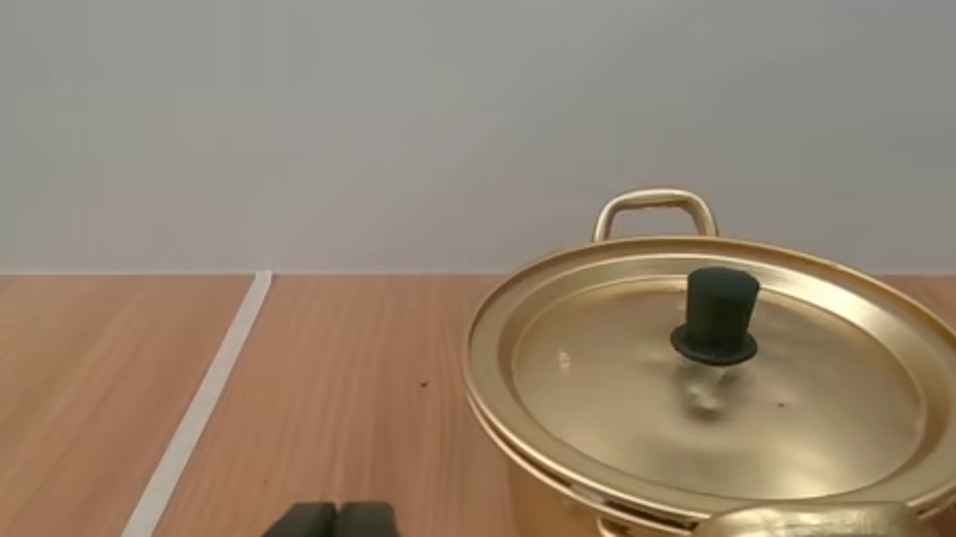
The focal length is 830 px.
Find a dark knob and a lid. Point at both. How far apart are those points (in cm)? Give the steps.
Dark knob: at (713, 335), depth: about 26.8 cm
Lid: at (804, 383), depth: about 26.3 cm
Gap in the image plane: about 3.2 cm
Depth gap = 26.8 - 26.3 = 0.5 cm
Straight-line distance = sqrt(gap in the image plane^2 + depth gap^2) = sqrt(3.2^2 + 0.5^2) = 3.2 cm
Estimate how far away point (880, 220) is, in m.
0.462
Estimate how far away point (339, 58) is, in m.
0.433
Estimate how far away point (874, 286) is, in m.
0.311
